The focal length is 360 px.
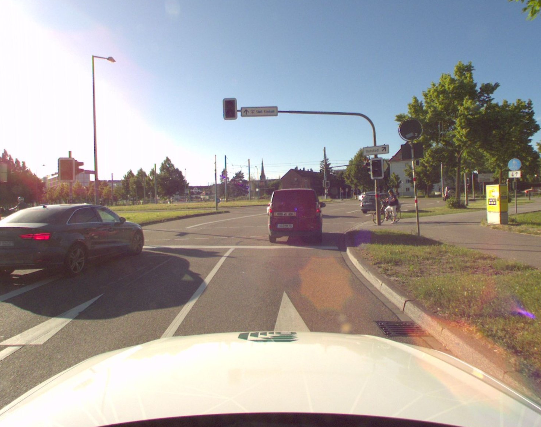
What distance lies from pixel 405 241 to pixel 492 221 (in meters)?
5.93

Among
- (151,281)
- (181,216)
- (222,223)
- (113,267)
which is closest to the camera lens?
(151,281)

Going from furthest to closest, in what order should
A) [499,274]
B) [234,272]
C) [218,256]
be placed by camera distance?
1. [218,256]
2. [234,272]
3. [499,274]

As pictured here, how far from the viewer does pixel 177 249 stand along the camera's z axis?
1021 cm

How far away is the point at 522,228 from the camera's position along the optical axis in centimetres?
1176

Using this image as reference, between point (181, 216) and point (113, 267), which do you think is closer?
point (113, 267)

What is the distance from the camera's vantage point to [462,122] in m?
22.5

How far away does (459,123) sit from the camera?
2256 cm

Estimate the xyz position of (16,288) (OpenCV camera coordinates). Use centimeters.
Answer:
(-437, 126, 610)

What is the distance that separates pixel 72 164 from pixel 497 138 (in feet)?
75.7

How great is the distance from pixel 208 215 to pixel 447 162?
17644 mm

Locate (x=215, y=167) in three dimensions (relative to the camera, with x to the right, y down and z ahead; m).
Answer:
(-4.78, -3.93, 30.52)

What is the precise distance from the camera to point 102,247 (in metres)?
7.89

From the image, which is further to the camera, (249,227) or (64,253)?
(249,227)

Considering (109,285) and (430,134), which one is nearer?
(109,285)

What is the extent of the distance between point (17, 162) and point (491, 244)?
8300 cm

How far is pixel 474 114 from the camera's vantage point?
74.4ft

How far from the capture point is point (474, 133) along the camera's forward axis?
2256 cm

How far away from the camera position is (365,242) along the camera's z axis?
384 inches

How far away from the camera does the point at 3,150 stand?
68.8 m

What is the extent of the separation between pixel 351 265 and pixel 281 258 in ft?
5.56

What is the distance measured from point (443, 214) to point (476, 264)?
14.9 meters

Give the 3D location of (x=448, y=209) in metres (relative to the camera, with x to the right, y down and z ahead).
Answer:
(12.40, -0.33, 25.30)
